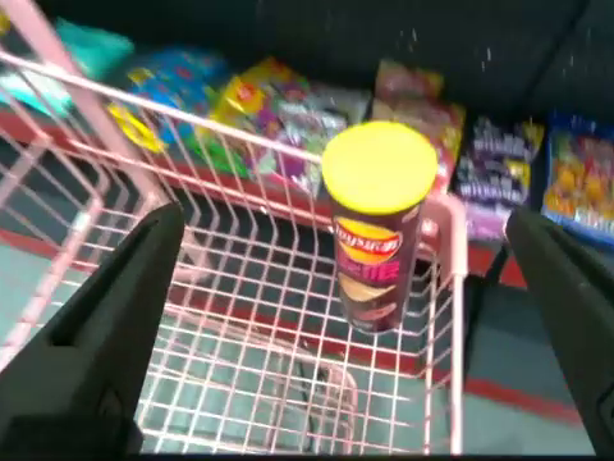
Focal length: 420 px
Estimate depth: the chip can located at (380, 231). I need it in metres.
0.27 metres.
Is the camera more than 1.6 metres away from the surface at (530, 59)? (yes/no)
No.
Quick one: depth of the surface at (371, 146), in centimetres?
28 centimetres.
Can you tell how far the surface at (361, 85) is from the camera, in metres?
0.75 metres.
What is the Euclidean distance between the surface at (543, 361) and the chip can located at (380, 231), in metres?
0.86 metres.
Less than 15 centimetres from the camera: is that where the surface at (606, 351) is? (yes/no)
Yes.
